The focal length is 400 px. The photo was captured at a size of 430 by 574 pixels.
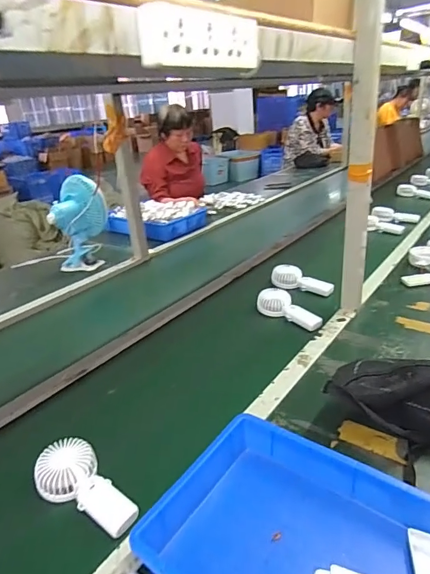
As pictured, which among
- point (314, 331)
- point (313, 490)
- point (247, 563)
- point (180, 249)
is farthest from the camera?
point (180, 249)

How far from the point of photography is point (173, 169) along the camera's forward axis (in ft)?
7.736

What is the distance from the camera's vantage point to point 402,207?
7.247 feet

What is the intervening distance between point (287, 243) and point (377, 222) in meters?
0.458

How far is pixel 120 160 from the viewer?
1390mm

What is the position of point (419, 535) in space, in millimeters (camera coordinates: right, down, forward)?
(250, 302, 489)

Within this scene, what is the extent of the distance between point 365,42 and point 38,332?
120.4 cm

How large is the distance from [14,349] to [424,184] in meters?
2.514

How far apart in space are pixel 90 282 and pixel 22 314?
0.258 metres

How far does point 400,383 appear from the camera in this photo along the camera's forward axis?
689 mm

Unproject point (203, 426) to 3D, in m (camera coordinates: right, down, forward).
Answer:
(-0.021, 0.244, 0.700)

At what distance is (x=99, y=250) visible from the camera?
166.8cm

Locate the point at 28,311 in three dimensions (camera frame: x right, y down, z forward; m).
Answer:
(-0.602, 0.080, 1.284)

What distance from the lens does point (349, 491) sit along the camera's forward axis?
53.8cm

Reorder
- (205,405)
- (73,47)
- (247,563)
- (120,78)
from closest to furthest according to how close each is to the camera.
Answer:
(73,47) < (247,563) < (205,405) < (120,78)

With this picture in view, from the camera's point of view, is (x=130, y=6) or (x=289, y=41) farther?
(x=289, y=41)

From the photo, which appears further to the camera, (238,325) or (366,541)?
(238,325)

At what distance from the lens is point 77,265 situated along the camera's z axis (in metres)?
1.510

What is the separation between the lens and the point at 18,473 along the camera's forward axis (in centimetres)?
61.7

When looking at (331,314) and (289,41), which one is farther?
(331,314)

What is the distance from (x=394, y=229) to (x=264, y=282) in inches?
29.44

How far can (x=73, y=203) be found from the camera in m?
1.431

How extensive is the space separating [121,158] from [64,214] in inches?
11.48
